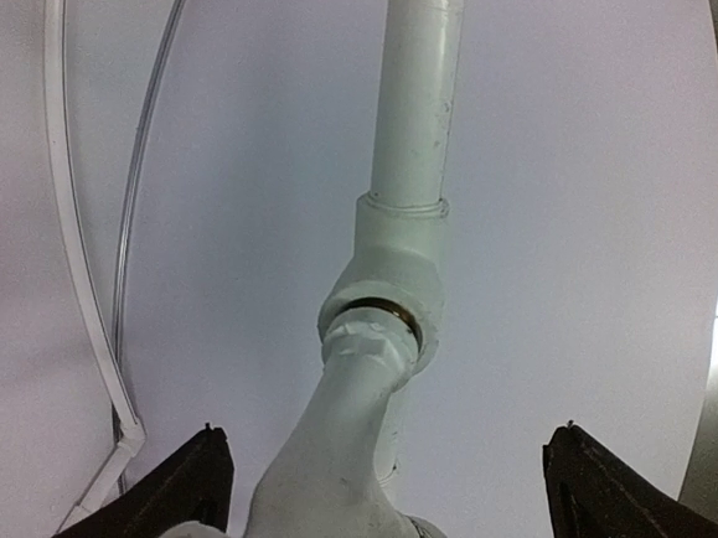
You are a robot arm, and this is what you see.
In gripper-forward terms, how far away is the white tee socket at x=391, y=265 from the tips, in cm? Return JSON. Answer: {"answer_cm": 5.6}
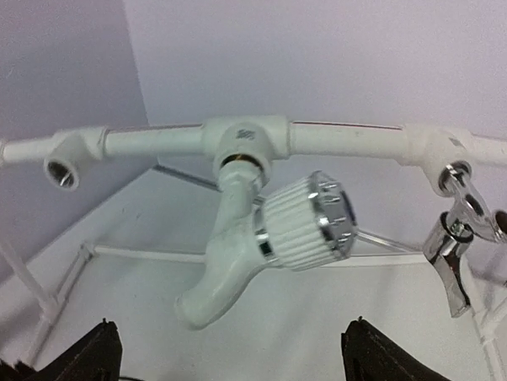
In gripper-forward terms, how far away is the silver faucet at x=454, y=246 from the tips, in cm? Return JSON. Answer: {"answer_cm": 6.4}
